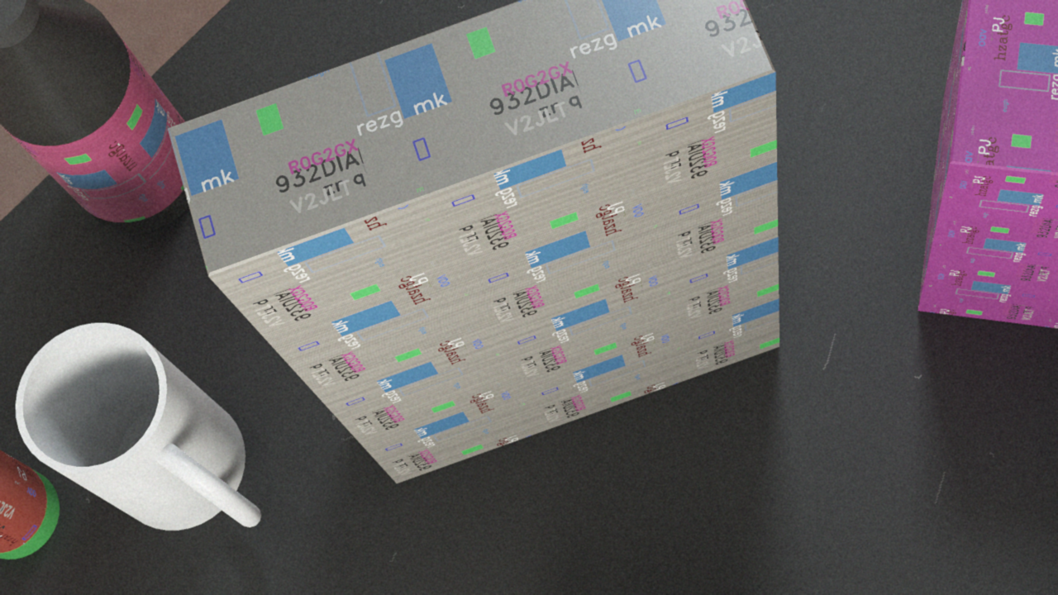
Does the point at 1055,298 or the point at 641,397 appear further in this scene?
the point at 641,397

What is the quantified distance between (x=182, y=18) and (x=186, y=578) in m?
0.687

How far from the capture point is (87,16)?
0.755 metres

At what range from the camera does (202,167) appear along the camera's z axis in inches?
21.86

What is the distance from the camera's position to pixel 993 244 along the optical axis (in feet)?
2.316

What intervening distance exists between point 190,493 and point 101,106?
17.5cm

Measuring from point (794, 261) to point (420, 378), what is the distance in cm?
21.6

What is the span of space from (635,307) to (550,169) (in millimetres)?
150

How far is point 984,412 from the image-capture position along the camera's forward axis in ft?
2.553

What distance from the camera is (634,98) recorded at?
542 mm

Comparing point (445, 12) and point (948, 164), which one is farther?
point (445, 12)

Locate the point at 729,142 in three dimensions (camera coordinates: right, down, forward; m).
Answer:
(0.066, -0.051, 0.576)

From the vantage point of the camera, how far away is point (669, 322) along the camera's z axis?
28.41 inches

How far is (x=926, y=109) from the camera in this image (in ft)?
2.724

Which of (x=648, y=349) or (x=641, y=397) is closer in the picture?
(x=648, y=349)

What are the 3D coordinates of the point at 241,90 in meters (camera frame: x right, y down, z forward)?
(-0.146, -0.105, 0.886)

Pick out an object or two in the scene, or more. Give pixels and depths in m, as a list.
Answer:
- mug (111, 409): 0.804 m

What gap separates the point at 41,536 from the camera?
2.668 ft
